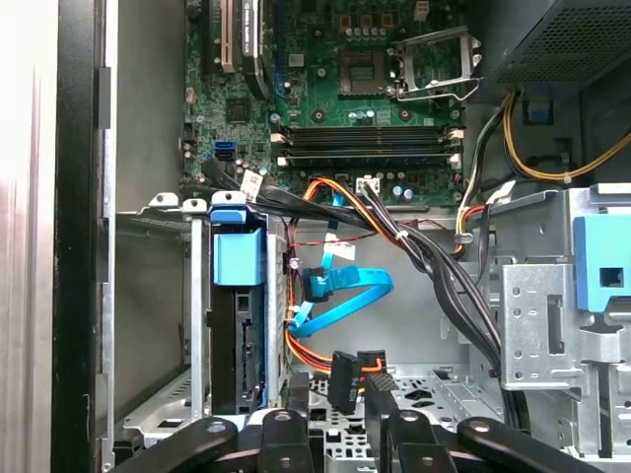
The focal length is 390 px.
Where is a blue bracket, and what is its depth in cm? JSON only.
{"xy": [601, 234], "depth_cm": 17.9}
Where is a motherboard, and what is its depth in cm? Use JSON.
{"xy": [297, 99], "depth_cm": 34.4}
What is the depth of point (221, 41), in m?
0.34
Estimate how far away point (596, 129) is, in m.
0.32
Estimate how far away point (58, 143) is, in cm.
18.7
